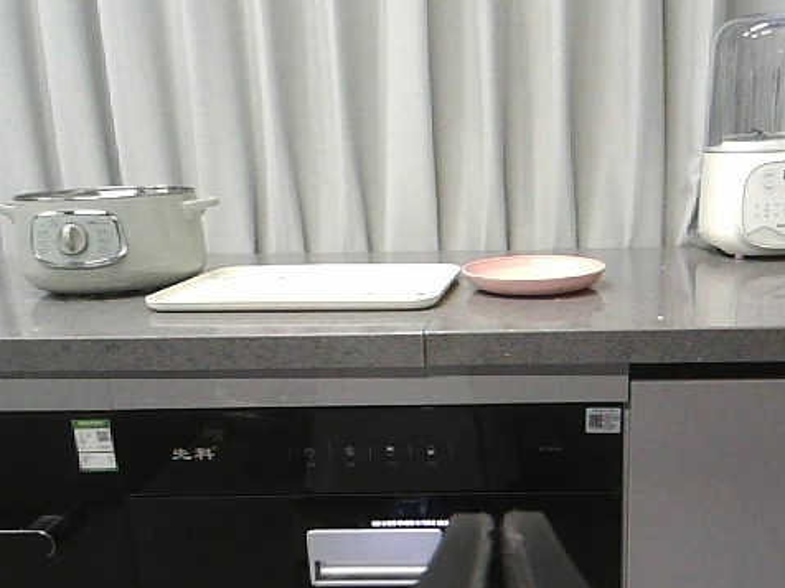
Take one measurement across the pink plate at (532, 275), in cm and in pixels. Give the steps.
True size: about 17.9 cm
Opposite edges: (465, 275), (601, 275)
Size in the image = 601 - 465 = 136 px
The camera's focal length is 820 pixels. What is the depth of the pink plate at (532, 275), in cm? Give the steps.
Depth = focal length * true size / size in the image = 820 * 17.9 / 136 = 107.9 cm
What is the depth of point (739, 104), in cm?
138.0
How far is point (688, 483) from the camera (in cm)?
95.0
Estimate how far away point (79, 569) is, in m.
1.016
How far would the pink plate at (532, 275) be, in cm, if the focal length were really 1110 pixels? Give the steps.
Depth = focal length * true size / size in the image = 1110 * 17.9 / 136 = 146.1 cm
